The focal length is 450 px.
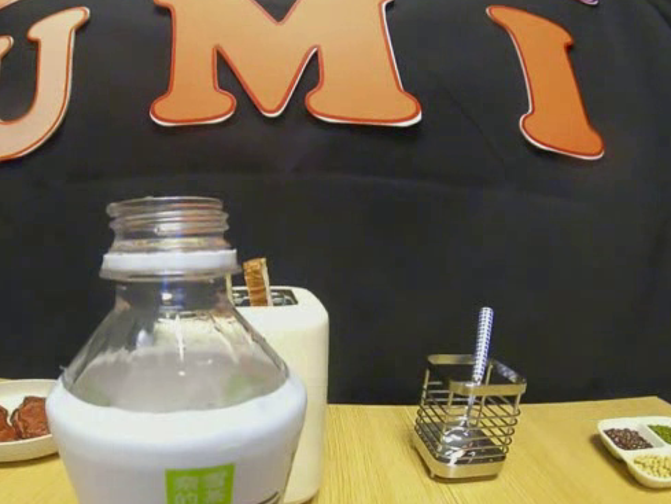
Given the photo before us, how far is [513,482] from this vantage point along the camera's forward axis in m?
0.31

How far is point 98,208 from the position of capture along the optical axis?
52.2cm

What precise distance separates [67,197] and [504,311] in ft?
1.91

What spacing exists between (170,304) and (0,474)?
1.116ft

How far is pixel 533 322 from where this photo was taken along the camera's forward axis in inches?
21.04

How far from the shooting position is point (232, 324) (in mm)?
90

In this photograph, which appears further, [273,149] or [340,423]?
[273,149]

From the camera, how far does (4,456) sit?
10.21 inches

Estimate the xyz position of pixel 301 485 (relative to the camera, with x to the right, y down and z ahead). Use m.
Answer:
(-0.014, 0.177, 0.265)

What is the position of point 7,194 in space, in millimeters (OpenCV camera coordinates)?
(-459, -123, 529)

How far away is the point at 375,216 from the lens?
52.0 cm

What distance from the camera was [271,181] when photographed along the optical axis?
51.6 cm

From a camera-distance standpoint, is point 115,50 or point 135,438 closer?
point 135,438

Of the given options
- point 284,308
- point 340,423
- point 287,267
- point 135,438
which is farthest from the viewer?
point 287,267

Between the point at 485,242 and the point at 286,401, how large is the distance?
48.9cm

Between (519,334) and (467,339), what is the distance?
7.5cm

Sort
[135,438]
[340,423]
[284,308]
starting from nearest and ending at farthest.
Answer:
[135,438] → [284,308] → [340,423]

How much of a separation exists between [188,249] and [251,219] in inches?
17.21

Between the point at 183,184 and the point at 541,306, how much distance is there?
47.4cm

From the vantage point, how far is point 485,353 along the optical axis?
1.260 feet

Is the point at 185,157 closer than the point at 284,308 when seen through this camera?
No

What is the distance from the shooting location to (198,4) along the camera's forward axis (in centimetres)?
52.3

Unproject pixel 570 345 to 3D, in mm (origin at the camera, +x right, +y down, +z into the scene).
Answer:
(328, 116, 540)
